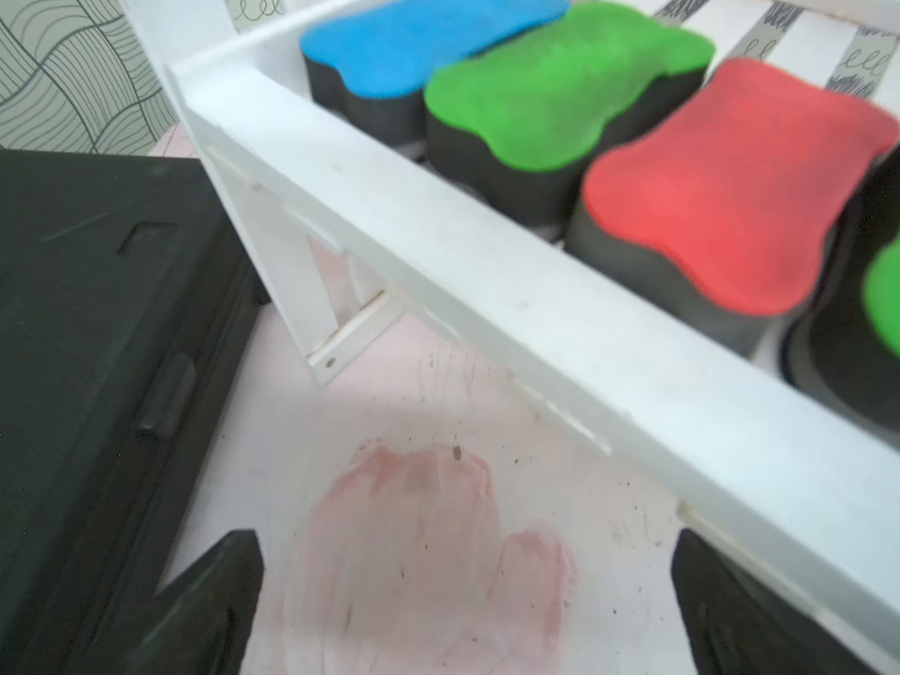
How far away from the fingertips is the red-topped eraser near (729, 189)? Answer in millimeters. 86 mm.
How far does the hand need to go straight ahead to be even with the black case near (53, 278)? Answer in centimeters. 9.6 cm.
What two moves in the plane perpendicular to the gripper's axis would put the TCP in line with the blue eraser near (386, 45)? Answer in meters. 0.020 m left, then 0.093 m up.
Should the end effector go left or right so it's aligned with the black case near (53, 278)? Left.
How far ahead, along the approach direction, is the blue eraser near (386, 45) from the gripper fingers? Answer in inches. 2.5 in.
